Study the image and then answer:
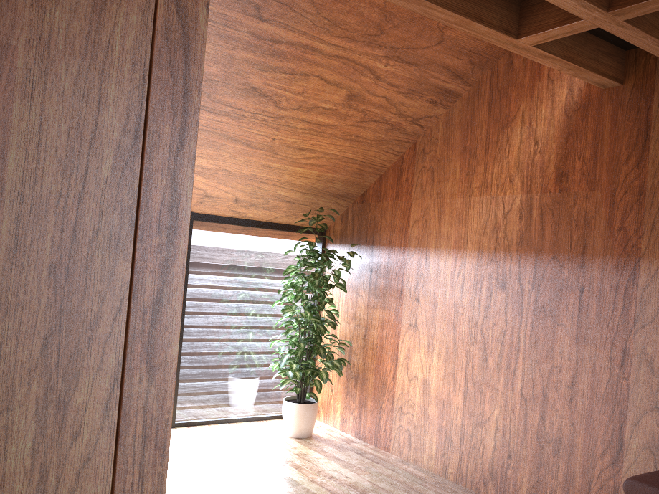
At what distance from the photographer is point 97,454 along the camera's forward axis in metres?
1.34

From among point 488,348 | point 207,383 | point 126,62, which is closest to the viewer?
point 126,62

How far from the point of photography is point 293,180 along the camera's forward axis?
179 inches

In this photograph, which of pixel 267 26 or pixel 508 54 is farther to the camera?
pixel 508 54

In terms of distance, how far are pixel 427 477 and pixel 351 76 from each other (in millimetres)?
2479

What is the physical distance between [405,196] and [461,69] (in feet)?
3.22

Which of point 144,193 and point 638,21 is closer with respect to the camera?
point 144,193

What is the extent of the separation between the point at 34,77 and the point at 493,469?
3.24 m

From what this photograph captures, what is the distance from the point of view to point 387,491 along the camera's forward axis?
11.8ft

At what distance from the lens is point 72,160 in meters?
1.29

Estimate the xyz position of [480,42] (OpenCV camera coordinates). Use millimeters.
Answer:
(879, -1187, 3700)

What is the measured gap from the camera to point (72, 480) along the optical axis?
131 cm

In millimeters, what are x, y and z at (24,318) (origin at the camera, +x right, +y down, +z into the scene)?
(-596, 140, 1251)

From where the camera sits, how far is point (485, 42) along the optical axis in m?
3.71

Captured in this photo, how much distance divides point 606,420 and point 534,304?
712 millimetres

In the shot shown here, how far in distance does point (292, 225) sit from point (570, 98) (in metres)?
2.39

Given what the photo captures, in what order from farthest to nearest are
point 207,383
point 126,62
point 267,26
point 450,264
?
point 207,383, point 450,264, point 267,26, point 126,62

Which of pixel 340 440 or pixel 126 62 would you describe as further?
pixel 340 440

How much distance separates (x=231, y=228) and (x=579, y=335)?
2.63 metres

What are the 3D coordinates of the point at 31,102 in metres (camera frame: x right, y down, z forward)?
(-0.58, -0.28, 1.25)

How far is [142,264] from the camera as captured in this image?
1379 mm

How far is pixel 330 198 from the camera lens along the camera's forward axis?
4.86 metres

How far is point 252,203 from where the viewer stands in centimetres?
468
